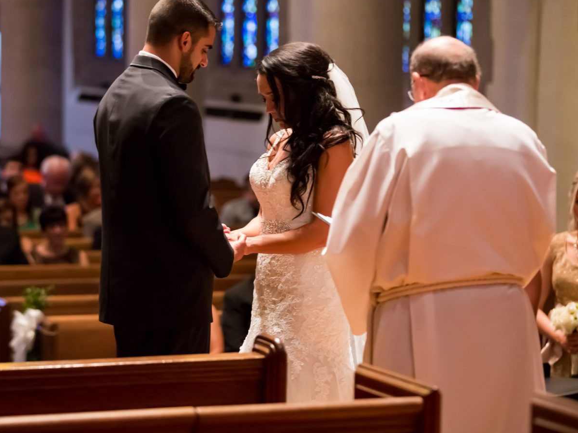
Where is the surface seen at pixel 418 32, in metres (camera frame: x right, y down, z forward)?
(1.78, -2.53, 14.26)

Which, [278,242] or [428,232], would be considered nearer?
[428,232]

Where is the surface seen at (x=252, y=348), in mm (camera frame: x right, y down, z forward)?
(-112, 408, 3196)

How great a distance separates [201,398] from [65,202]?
990 cm

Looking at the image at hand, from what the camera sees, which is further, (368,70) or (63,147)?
(63,147)

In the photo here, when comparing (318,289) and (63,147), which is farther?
(63,147)

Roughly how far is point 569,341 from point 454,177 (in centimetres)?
257

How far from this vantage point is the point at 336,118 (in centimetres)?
393

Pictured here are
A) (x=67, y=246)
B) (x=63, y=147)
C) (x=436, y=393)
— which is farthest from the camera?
(x=63, y=147)

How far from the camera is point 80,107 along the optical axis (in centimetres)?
2240

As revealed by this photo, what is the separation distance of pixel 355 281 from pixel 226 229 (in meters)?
0.78

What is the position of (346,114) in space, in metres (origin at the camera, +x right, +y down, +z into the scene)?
(0.22, -0.39, 3.98)

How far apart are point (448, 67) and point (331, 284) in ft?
3.65

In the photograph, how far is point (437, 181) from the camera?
329cm

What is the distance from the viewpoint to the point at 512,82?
33.0ft

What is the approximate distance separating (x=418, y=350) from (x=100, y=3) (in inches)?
807

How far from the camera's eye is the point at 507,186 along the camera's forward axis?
335 cm

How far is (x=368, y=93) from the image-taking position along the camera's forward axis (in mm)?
10297

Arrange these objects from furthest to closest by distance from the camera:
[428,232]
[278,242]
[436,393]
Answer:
[278,242], [428,232], [436,393]

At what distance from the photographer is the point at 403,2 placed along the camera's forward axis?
34.4ft

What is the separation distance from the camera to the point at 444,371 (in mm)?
3431

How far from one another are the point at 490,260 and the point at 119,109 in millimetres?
1353

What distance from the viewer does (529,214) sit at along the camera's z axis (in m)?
3.42
